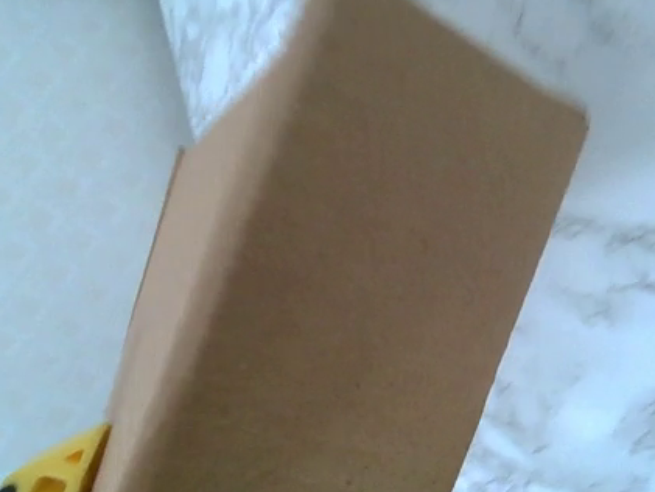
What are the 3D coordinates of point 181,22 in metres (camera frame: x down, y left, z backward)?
(-0.258, 0.168, -0.752)

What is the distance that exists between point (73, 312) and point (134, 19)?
0.392m

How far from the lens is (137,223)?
31.72 inches

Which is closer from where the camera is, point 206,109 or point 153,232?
point 206,109

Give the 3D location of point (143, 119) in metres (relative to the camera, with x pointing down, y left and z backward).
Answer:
(-0.163, 0.237, -0.835)

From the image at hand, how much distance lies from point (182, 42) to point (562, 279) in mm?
605

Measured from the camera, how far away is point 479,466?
383 millimetres

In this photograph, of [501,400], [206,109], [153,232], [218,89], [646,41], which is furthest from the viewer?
[153,232]

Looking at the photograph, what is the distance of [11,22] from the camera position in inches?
30.97

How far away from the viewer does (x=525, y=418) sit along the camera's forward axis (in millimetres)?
336

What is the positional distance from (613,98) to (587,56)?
2.3cm

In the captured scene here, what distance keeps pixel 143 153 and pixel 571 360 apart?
66.3 centimetres

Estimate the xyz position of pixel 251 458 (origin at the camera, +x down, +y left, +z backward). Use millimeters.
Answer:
(33, 12, -94)

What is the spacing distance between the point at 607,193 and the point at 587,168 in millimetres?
15

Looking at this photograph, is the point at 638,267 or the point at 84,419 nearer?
the point at 638,267

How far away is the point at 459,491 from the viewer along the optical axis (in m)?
0.412

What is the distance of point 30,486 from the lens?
0.227 metres

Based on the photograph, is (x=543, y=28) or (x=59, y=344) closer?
(x=543, y=28)

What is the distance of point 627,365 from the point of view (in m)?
0.267

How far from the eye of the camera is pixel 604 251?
270mm

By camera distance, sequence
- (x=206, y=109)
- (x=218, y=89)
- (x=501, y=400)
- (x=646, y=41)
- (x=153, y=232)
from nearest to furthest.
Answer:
(x=646, y=41), (x=501, y=400), (x=218, y=89), (x=206, y=109), (x=153, y=232)

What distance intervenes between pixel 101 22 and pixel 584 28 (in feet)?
2.372

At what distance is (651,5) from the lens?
9.14 inches
